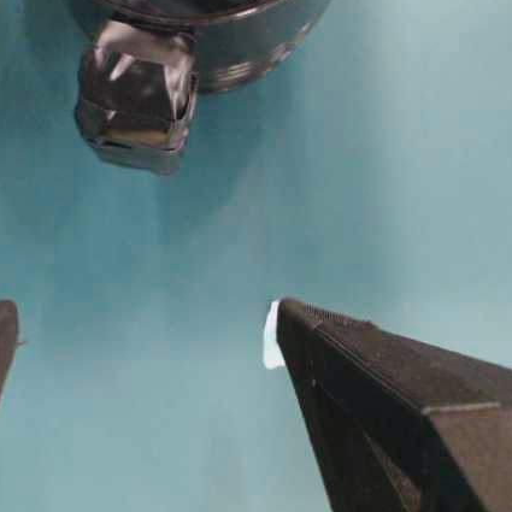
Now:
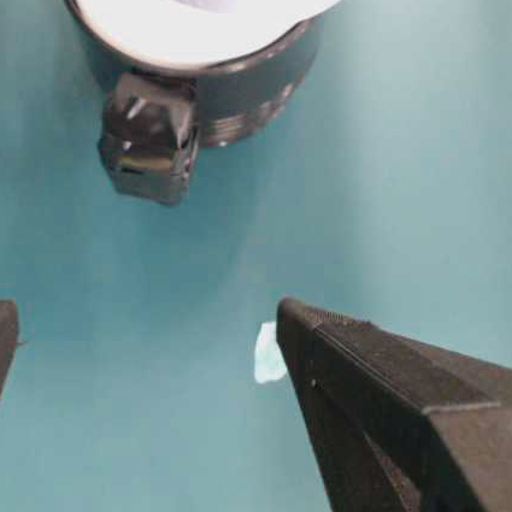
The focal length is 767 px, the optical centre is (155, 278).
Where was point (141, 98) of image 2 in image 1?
[126, 54]
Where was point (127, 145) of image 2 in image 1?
[109, 114]
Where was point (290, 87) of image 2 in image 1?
[307, 26]
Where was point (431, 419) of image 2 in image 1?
on the gripper
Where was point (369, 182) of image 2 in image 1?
[397, 135]
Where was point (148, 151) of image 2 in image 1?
[136, 122]
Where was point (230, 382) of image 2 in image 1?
[236, 369]
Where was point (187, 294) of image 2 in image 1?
[186, 269]
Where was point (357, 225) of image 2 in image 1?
[382, 186]
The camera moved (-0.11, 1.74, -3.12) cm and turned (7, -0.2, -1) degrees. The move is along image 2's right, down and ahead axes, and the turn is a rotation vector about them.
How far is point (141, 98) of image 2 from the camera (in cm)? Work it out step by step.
Same point in image 1: (126, 54)
Lens distortion: small
Without the rotation = (126, 54) rotated by (-7, 0.2, 1) degrees = (132, 152)
Shift in y = 152 - 98 = 54 px
Pixels from centre = 152 - 278 = -126 px
Depth = (focal length * move down - pixels from centre * move ahead) / shift = (767 * 1.74 - (-126) * (-3.12)) / 54 = (1334.58 - 393.12) / 54 = 941.46 / 54 = 17.4 cm
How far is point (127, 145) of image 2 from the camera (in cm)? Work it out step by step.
Same point in image 1: (109, 114)
Lens distortion: small
Without the rotation = (109, 114) rotated by (-7, 0.2, 1) degrees = (115, 209)
Shift in y = 209 - 145 = 64 px
Pixels from centre = 209 - 278 = -69 px
Depth = (focal length * move down - pixels from centre * move ahead) / shift = (767 * 1.74 - (-69) * (-3.12)) / 64 = (1334.58 - 215.28) / 64 = 1119.3 / 64 = 17.5 cm
